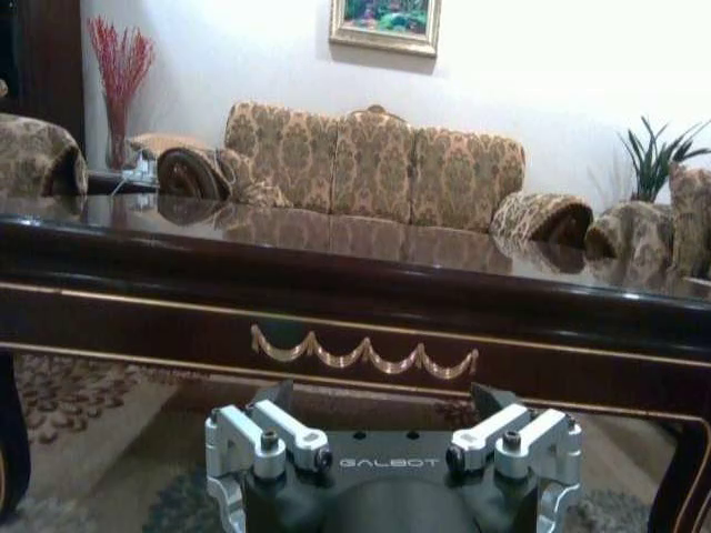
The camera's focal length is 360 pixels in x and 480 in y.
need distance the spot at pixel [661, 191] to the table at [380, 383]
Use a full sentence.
distance from the spot at pixel [661, 191] to the table at [380, 383] is roughly 2.92 m

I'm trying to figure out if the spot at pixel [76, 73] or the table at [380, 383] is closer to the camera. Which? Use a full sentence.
Comparing the spot at pixel [76, 73] and the table at [380, 383], the smaller distance from the camera belongs to the table at [380, 383].

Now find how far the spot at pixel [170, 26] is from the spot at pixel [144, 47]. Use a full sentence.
A string stretched from the spot at pixel [144, 47] to the spot at pixel [170, 26] would measure 0.21 m.

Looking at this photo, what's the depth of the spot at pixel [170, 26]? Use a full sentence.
The spot at pixel [170, 26] has a depth from the camera of 2.62 m.

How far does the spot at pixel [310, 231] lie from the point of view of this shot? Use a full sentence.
The camera's distance to the spot at pixel [310, 231] comes out to 0.98 m.

